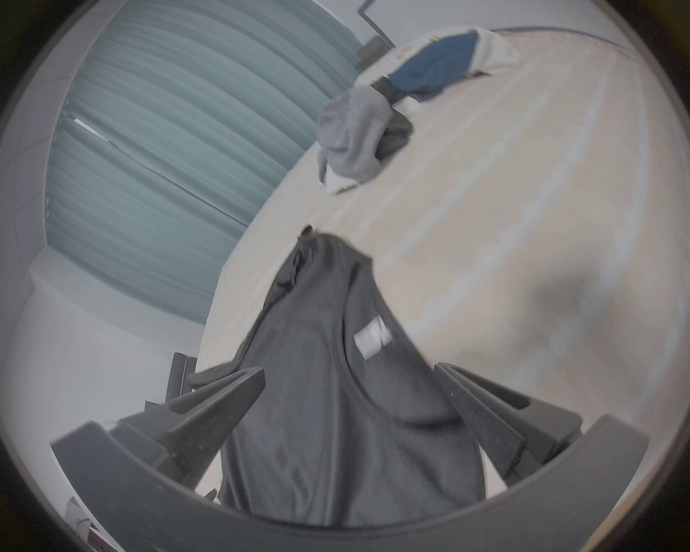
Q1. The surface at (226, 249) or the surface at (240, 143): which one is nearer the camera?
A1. The surface at (240, 143) is closest.

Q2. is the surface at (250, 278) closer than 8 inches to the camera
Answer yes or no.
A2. no

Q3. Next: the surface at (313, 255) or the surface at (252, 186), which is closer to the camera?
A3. The surface at (313, 255).

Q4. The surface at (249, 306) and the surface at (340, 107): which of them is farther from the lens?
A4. The surface at (249, 306), it's more distant.

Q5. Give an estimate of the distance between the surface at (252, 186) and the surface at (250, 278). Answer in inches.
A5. Somewhere around 43.7 inches.

